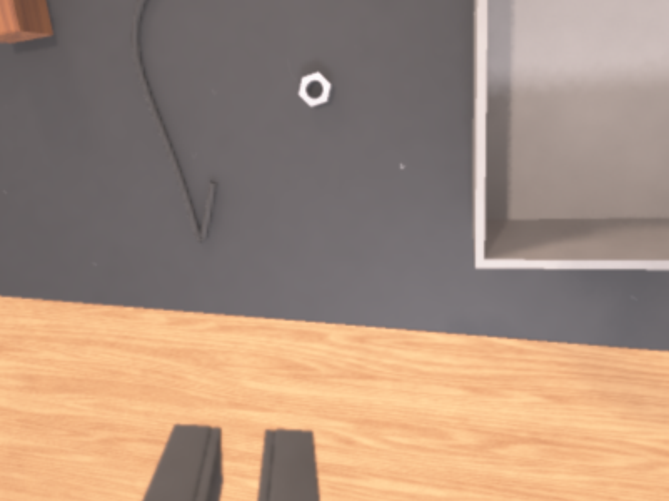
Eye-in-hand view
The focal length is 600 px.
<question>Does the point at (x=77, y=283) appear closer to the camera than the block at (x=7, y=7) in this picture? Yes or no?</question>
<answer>No.</answer>
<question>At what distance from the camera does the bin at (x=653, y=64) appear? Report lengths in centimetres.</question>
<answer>30.7 centimetres.</answer>
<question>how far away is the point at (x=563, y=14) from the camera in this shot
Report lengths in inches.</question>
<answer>12.2 inches.</answer>
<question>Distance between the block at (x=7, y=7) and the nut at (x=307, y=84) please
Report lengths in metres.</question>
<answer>0.178 metres.</answer>
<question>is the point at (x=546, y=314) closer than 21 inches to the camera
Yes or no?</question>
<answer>Yes.</answer>
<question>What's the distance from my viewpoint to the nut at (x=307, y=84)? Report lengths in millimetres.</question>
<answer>339 millimetres.</answer>
